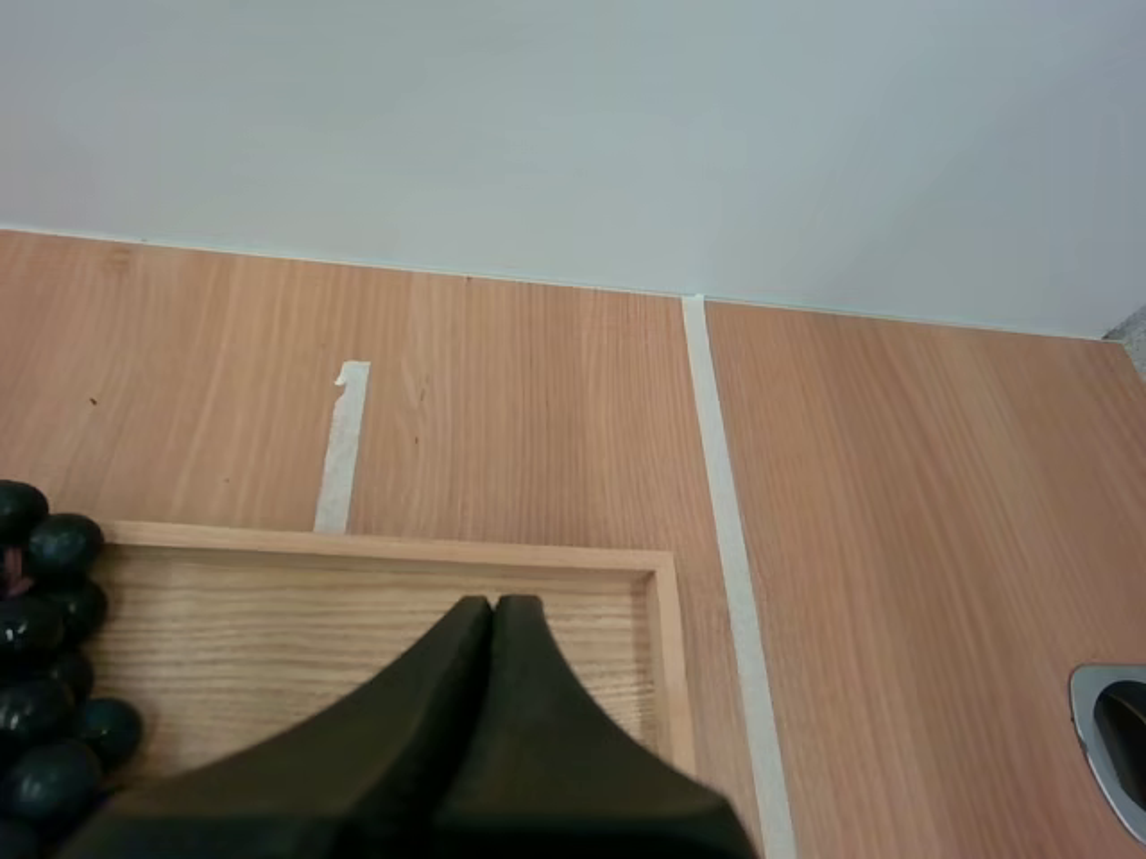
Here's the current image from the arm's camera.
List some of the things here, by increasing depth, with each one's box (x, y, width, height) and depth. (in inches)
1. dark grape bunch: [0, 480, 143, 379], 7.1 in
2. wooden tray: [90, 523, 605, 255], 9.2 in
3. white tape strip: [682, 297, 115, 562], 10.2 in
4. white tape strip: [313, 361, 58, 172], 10.7 in

